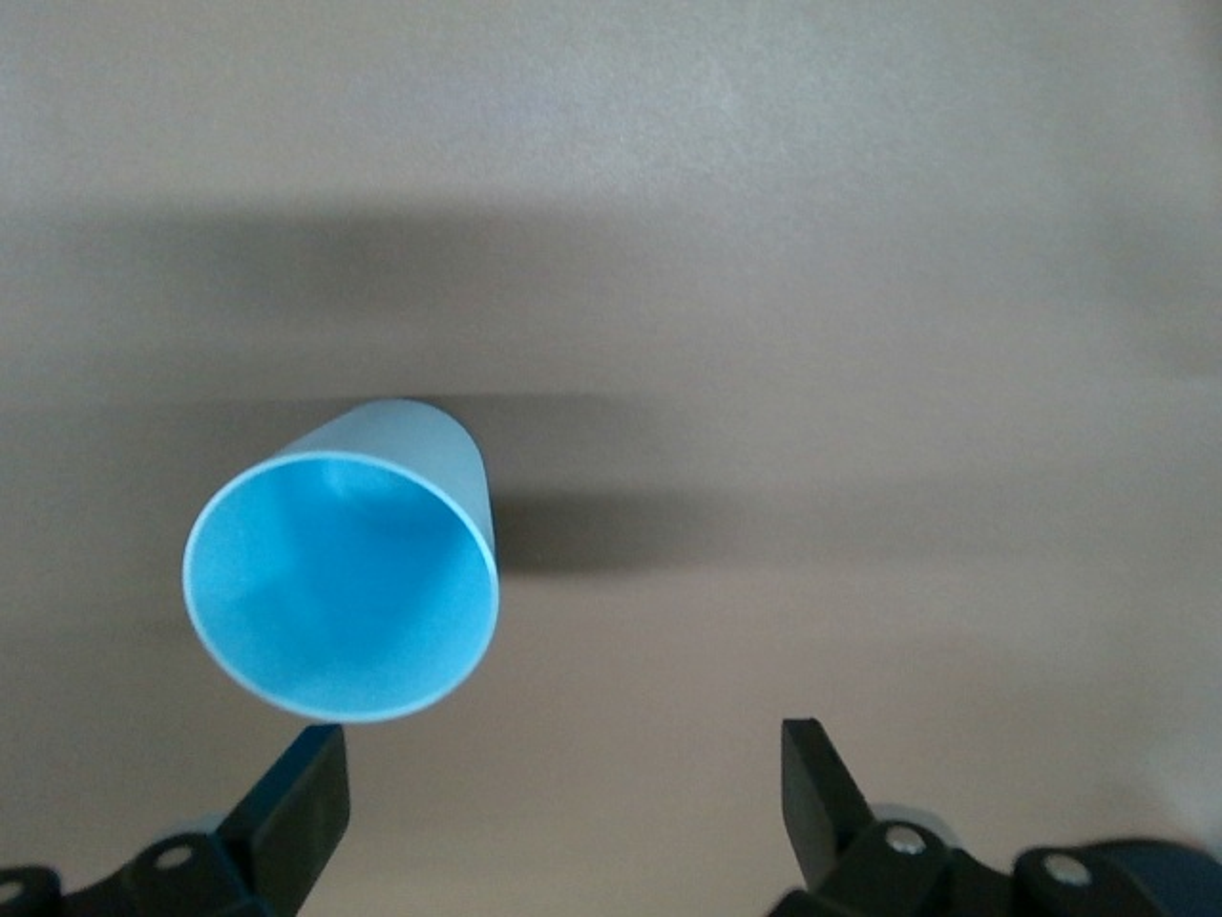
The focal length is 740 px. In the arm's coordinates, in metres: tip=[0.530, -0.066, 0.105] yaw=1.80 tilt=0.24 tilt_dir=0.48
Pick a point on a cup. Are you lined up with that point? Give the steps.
Cup: at (340, 591)
Spot straight below the gripper: (563, 524)
Gap right in the picture ≈ -0.071 m
Gap up in the picture ≈ -0.006 m
Picture right, in the arm's axes = (cos(yaw), sin(yaw)) = (cos(1.80), sin(1.80)) = (-0.227, 0.974)
Picture up, in the arm's axes = (-sin(yaw), cos(yaw)) = (-0.974, -0.227)
Move = gap right × picture right + gap up × picture up = -0.071 × (-0.227, 0.974) + (-0.006) × (-0.974, -0.227) = (0.022, -0.068) m
Target = tip + move = (0.530, -0.066) + (0.022, -0.068) = (0.552, -0.134) m
Distance to move = √(0.022² + (-0.068)²) = 0.071 m
Lined up (within 0.02 m)? 0.071 ≥ 0.02, so no
